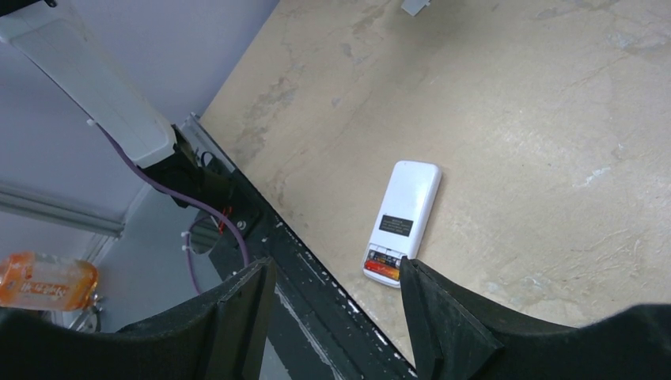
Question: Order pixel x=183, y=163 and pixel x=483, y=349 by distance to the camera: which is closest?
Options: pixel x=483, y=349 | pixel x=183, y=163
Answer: pixel x=483, y=349

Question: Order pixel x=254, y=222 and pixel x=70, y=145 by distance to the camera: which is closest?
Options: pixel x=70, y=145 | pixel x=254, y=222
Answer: pixel x=254, y=222

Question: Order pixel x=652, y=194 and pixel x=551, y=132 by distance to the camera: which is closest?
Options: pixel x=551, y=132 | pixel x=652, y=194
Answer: pixel x=652, y=194

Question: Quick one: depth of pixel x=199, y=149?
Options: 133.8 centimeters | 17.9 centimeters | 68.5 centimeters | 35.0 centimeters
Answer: 68.5 centimeters

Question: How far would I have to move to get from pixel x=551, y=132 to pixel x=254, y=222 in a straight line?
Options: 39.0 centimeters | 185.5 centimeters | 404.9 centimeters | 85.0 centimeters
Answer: 39.0 centimeters

